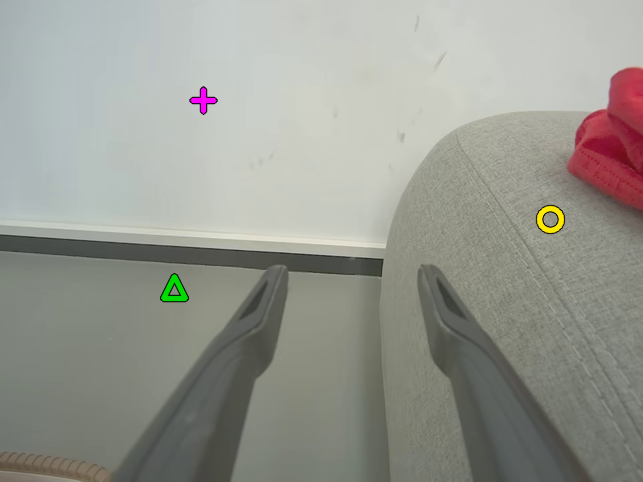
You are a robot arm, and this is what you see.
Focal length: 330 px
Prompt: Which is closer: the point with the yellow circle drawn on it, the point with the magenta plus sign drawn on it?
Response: point with the yellow circle drawn on it

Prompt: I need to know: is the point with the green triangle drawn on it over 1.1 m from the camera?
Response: no

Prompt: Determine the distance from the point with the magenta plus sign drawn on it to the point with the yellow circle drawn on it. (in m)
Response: 0.431

